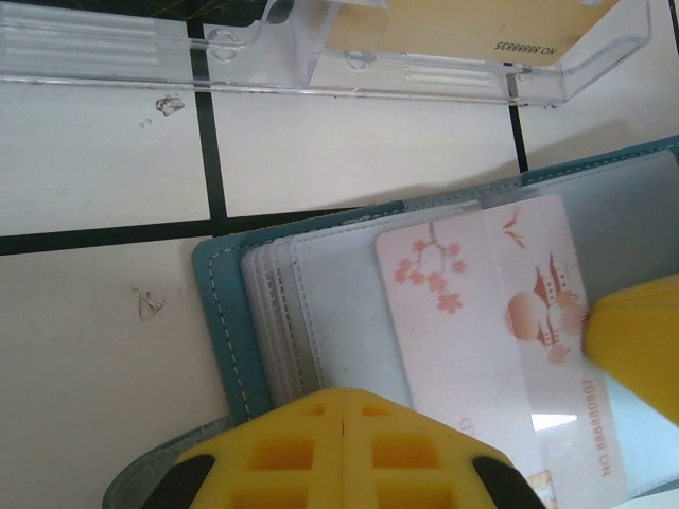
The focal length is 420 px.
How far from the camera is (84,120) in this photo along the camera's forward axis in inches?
3.64

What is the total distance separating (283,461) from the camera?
0.072 meters

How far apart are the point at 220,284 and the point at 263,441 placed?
0.124 feet

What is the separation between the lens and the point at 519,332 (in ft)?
0.367

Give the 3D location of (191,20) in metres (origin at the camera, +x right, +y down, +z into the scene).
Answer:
(-0.036, -0.058, 0.102)

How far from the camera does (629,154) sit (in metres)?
0.127

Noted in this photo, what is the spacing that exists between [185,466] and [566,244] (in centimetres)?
10.7

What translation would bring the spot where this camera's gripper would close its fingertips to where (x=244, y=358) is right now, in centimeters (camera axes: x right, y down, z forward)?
(-2.3, -1.1, 0.2)

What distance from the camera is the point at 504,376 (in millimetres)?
111

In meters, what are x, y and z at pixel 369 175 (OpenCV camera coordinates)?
(0.009, -0.023, 0.117)

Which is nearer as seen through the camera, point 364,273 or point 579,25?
point 364,273

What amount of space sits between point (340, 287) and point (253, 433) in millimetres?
38

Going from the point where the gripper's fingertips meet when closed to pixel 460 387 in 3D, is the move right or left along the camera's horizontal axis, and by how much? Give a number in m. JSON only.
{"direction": "right", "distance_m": 0.030}

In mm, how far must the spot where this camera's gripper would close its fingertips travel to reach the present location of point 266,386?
18

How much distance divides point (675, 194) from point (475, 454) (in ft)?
0.378

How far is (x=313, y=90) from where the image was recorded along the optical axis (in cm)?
11.3

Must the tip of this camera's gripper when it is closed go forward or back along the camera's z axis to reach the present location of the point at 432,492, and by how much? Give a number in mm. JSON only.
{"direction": "back", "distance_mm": 35}

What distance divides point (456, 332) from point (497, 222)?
0.031 metres

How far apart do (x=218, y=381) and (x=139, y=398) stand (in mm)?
17

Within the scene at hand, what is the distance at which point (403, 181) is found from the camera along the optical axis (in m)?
0.121

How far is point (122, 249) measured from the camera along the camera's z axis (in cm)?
9.3

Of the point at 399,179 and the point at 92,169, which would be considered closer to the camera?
the point at 92,169

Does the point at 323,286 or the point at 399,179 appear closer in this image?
the point at 323,286

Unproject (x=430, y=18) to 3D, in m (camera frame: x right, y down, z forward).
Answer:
(0.025, -0.064, 0.111)

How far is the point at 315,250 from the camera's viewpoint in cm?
9.7
